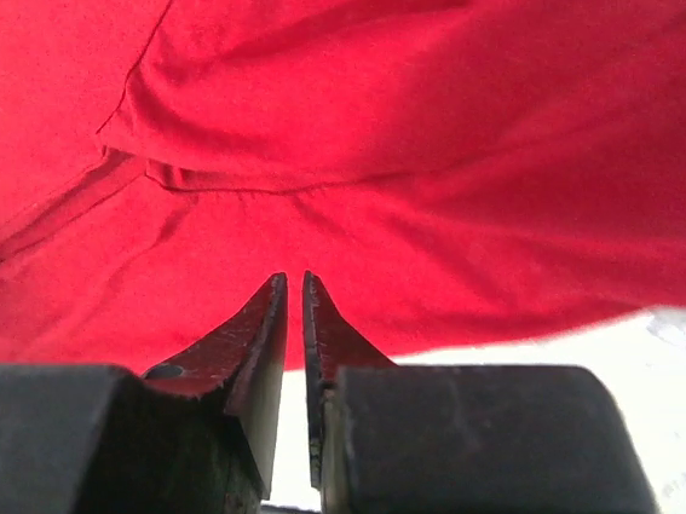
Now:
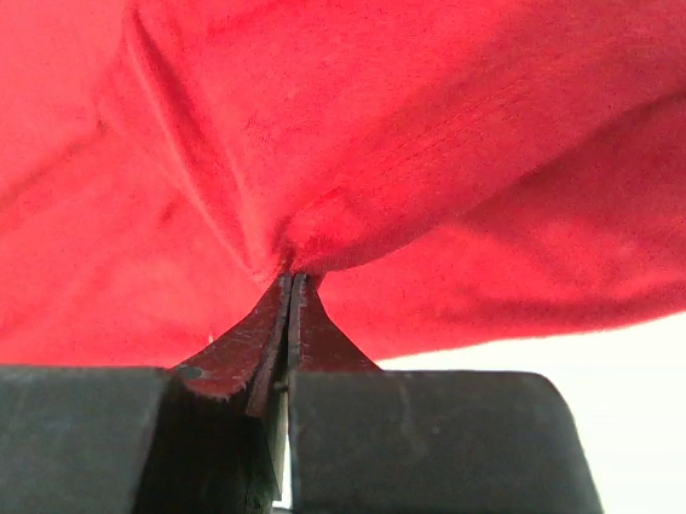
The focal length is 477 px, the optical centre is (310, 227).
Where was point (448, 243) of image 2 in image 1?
[392, 257]
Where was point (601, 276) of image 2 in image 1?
[524, 289]
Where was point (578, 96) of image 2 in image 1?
[481, 130]
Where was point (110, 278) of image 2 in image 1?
[124, 283]
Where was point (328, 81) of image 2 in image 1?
[282, 118]
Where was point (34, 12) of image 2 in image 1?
[67, 63]
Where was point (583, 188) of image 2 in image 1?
[499, 209]
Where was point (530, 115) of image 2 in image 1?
[444, 146]
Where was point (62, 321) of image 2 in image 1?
[86, 320]
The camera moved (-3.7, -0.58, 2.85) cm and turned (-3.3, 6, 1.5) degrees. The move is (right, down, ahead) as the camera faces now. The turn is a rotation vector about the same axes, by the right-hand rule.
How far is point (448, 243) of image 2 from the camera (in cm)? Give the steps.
Same point in image 1: (392, 257)
Lens distortion: small
With the camera's turn undone = (392, 257) rotated by (3.3, -6, -1.5) degrees = (342, 228)
Disparity in x = 342 − 448 = -106 px
Pixels from centre = 342 − 310 = 32 px
Depth = (focal length × move right − pixels from centre × move ahead) / disparity = (477 × (-3.7) − 32 × 2.85) / (-106) = (-1764.9 − 91.2) / (-106) = -1856.1 / (-106) = 17.5 cm
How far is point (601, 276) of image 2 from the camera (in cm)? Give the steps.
Same point in image 1: (524, 289)
Lens distortion: small
With the camera's turn undone = (524, 289) rotated by (3.3, -6, -1.5) degrees = (467, 255)
Disparity in x = 467 − 601 = -134 px
Pixels from centre = 467 − 310 = 157 px
Depth = (focal length × move right − pixels from centre × move ahead) / disparity = (477 × (-3.7) − 157 × 2.85) / (-134) = (-1764.9 − 447.45) / (-134) = -2212.35 / (-134) = 16.5 cm
